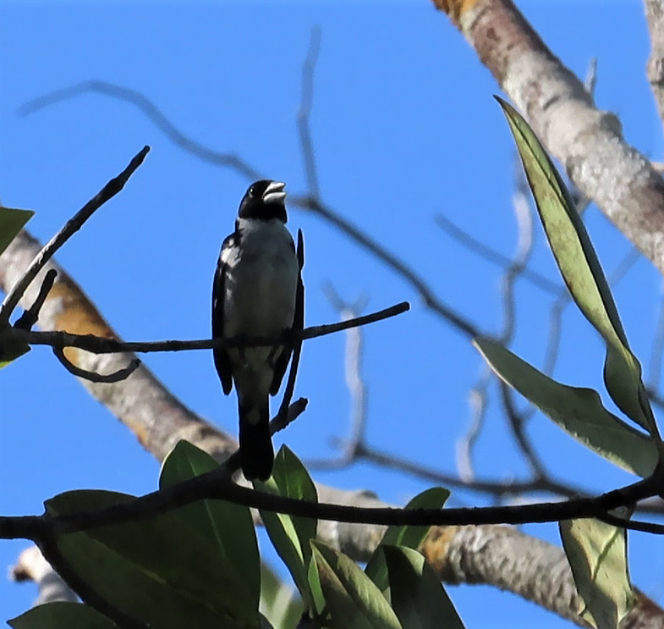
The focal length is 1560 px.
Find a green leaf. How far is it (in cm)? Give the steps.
Pixel: (582, 272)
Edge pixels: (496, 96), (653, 434)
Apparent size = √((653 - 496)² + (434 - 96)²) = 373 px
Physical size ≈ 13.3 cm
Depth = focal length · physical size / apparent size = 1560 · 13.3 / 373 = 55.6 cm
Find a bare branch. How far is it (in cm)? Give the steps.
Pixel: (205, 342)
Edge pixels: (22, 339), (408, 308)
Apparent size = √((408 - 22)² + (339 - 308)²) = 387 px
Physical size ≈ 13.8 cm
Depth = focal length · physical size / apparent size = 1560 · 13.8 / 387 = 55.6 cm
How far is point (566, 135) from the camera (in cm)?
77.9
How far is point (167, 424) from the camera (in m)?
0.80
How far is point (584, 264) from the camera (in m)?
0.56
